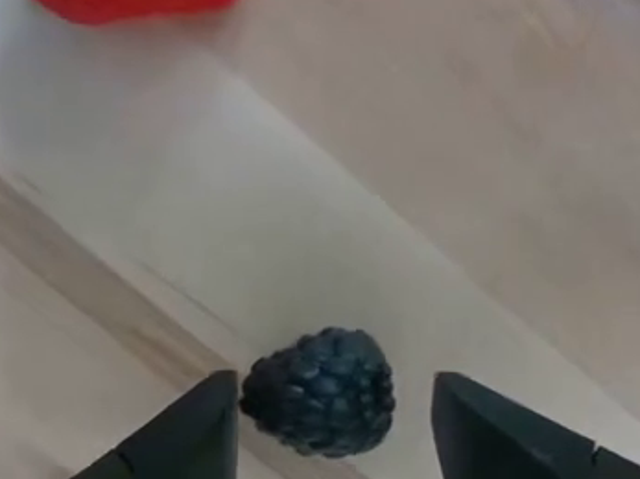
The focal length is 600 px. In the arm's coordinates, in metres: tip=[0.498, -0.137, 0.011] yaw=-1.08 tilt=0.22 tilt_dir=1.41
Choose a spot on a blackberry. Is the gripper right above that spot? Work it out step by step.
Blackberry: at (320, 393)
Going straight down, the gripper lands at: (353, 391)
Error right in the image ≈ -0.006 m
Error up in the image ≈ 0.000 m
Image right, in the arm's axes = (cos(yaw), sin(yaw)) = (cos(-1.08), sin(-1.08)) = (0.471, -0.882)
Image up, in the arm's axes = (-sin(yaw), cos(yaw)) = (0.882, 0.471)
Move = error right × image right + error up × image up = -0.006 × (0.471, -0.882) + 0.000 × (0.882, 0.471) = (-0.003, 0.005) m
New position = tip + move = (0.498, -0.137) + (-0.003, 0.005) = (0.495, -0.132) m
Length of the move = √((-0.003)² + 0.005²) = 0.006 m
Lined up (within 0.02 m)? 0.006 < 0.02, so yes
